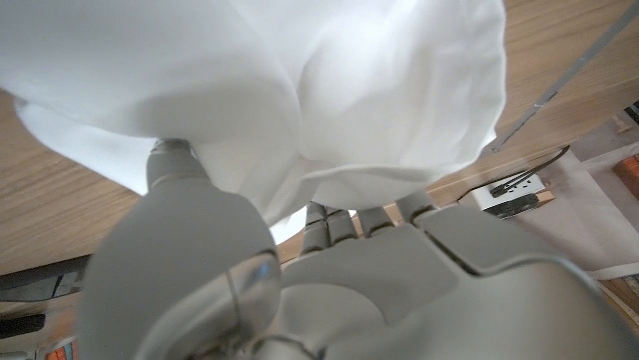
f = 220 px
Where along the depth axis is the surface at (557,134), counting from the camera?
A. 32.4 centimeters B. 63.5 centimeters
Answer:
A. 32.4 centimeters
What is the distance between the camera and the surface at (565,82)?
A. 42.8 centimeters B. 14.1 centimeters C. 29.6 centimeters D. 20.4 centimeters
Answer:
D. 20.4 centimeters
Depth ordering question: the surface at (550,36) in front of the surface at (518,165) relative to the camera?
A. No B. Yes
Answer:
B. Yes
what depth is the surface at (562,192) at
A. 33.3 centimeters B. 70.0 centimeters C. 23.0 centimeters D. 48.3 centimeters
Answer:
D. 48.3 centimeters
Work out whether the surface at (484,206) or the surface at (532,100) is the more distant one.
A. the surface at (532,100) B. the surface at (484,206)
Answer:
B. the surface at (484,206)
